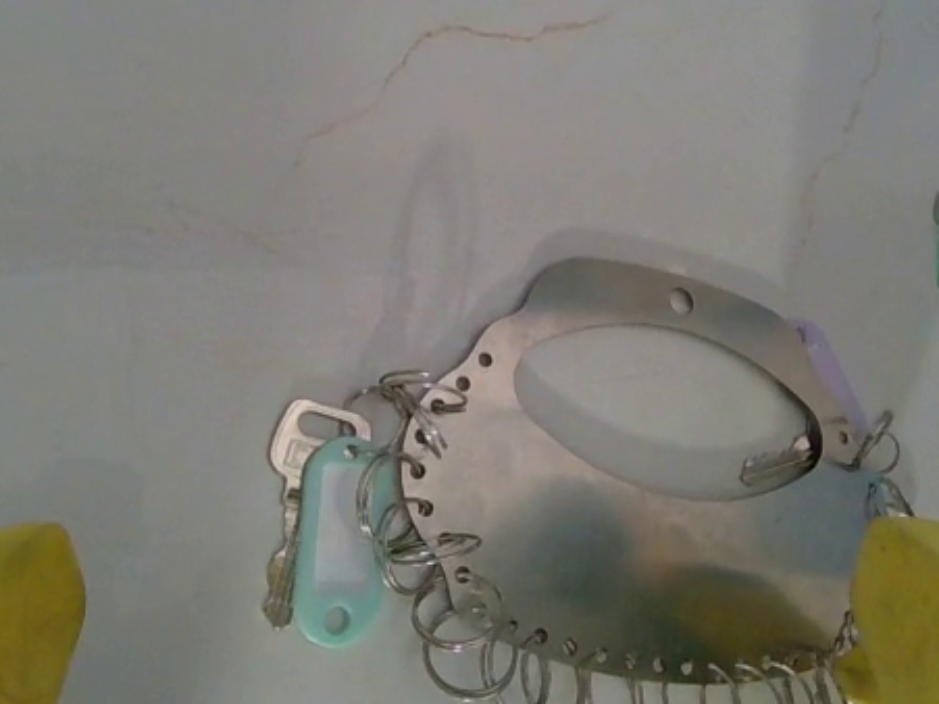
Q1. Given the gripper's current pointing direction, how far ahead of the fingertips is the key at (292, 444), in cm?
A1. around 9.5 cm

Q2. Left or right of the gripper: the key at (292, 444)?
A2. left

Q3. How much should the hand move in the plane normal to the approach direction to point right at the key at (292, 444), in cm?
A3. 4.3 cm to the left, 5.9 cm down

